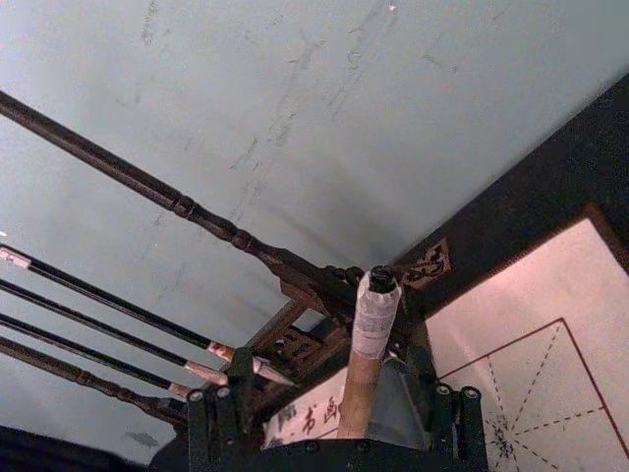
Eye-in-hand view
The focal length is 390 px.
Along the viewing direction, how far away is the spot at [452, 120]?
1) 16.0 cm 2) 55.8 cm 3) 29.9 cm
3

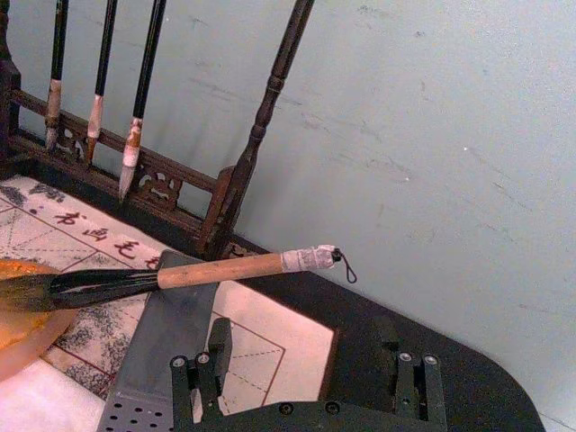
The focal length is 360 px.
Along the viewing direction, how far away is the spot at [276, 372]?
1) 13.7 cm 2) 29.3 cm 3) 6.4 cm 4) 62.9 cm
2

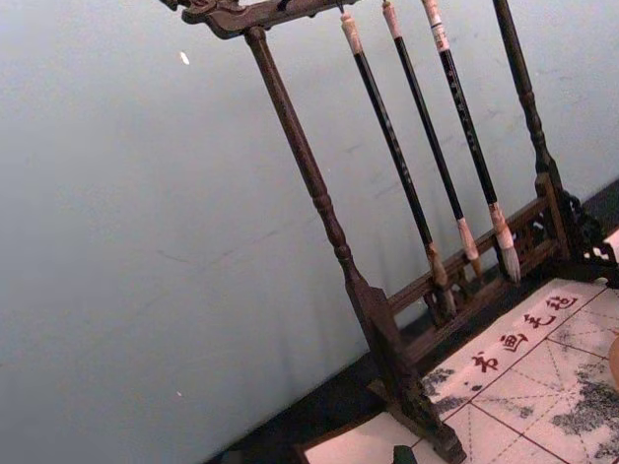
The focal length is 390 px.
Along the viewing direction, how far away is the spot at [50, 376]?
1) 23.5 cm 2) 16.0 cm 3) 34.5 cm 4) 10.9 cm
3

